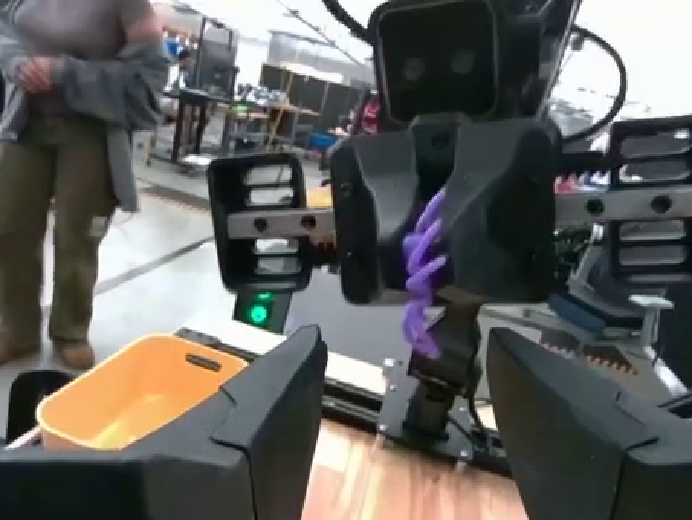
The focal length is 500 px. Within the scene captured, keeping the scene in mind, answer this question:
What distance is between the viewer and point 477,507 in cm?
56.1

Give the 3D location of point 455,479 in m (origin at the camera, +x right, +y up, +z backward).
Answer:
(0.136, -0.271, -0.600)

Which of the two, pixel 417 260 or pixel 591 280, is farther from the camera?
pixel 591 280

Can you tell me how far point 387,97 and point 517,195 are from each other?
7.7 centimetres

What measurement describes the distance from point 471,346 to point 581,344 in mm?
2492

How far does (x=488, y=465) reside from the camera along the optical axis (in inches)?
24.66

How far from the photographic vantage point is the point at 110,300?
2598 millimetres

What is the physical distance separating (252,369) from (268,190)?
13.7cm

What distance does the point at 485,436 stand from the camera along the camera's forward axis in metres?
0.656

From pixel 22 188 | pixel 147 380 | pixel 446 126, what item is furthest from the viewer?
pixel 22 188

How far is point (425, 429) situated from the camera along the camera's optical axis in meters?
0.643

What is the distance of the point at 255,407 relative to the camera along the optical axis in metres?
0.067

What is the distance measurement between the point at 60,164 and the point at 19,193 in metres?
0.178

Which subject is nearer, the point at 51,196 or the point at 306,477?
the point at 306,477

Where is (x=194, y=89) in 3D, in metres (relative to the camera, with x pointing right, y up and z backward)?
(-1.624, 1.834, -5.406)

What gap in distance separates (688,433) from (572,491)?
0.018 metres

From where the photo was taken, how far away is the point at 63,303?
6.359 feet

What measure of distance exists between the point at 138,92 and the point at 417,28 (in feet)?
6.067

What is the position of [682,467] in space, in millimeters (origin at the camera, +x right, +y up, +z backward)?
(37, -23, -51)

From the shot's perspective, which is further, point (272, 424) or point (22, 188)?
point (22, 188)

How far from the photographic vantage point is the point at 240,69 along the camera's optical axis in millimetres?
5342

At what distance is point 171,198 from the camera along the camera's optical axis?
4740mm

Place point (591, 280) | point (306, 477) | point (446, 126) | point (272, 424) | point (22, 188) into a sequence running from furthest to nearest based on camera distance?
point (591, 280), point (22, 188), point (446, 126), point (306, 477), point (272, 424)
